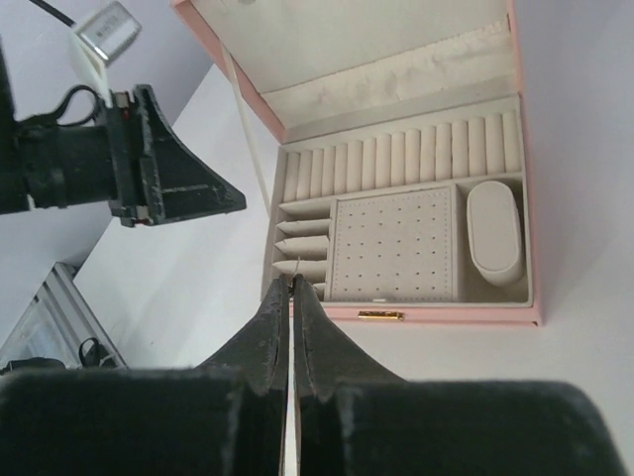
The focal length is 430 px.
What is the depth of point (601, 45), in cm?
38.8
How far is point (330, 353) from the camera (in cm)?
8.4
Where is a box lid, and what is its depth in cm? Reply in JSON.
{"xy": [350, 63], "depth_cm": 36.2}
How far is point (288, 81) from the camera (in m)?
0.389
